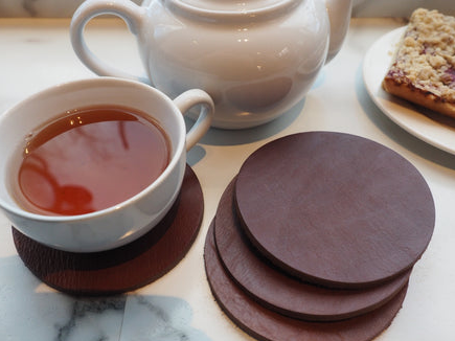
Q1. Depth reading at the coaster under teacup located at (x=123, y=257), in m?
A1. 0.323 metres

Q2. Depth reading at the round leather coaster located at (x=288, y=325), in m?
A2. 0.297 metres

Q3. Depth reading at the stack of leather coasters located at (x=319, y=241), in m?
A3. 0.312 metres

